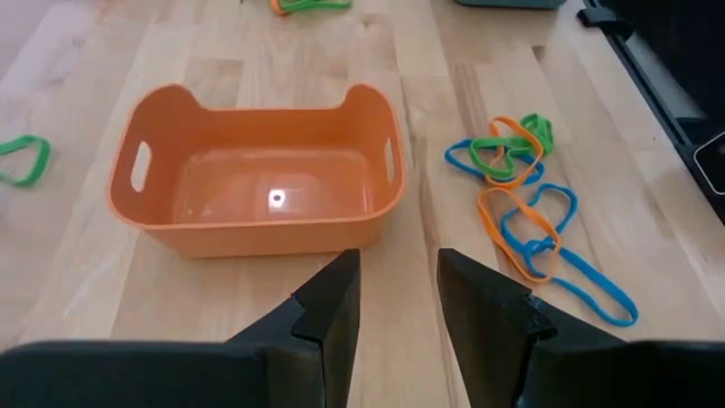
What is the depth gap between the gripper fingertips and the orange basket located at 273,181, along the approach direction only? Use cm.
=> About 15.4 cm
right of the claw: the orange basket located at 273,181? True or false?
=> False
